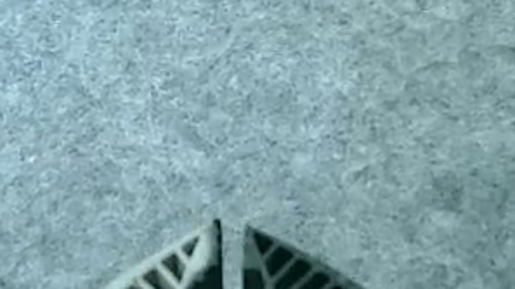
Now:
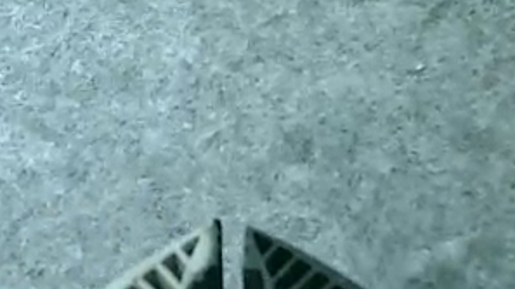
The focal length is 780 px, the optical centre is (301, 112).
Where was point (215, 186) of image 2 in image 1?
[360, 219]
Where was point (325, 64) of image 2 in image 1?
[481, 117]
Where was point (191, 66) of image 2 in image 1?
[346, 99]
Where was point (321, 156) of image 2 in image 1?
[470, 207]
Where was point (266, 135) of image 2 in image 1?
[415, 178]
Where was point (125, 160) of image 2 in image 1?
[273, 179]
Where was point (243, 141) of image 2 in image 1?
[391, 179]
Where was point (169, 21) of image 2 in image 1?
[328, 52]
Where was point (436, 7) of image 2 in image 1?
out of view
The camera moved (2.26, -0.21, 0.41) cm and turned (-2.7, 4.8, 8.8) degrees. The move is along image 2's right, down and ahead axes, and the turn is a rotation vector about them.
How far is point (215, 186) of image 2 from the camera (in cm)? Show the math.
In image 1: (360, 219)
Lens distortion: small
With the camera's turn undone = (360, 219) rotated by (2.7, -4.8, -8.8) degrees = (307, 176)
Shift in x = 307 - 215 = 92 px
Pixels from centre = 307 - 301 = 6 px
Depth = (focal length × move right - pixels from centre × move ahead) / shift = (780 × 2.26 - 6 × 0.41) / 92 = (1762.8 - 2.46) / 92 = 1760.34 / 92 = 19.1 cm
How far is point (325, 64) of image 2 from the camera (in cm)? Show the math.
In image 1: (481, 117)
Lens distortion: small
With the camera's turn undone = (481, 117) rotated by (2.7, -4.8, -8.8) degrees = (410, 58)
Shift in x = 410 - 325 = 85 px
Pixels from centre = 410 - 301 = 109 px
Depth = (focal length × move right - pixels from centre × move ahead) / shift = (780 × 2.26 - 109 × 0.41) / 85 = (1762.8 - 44.69) / 85 = 1718.11 / 85 = 20.2 cm
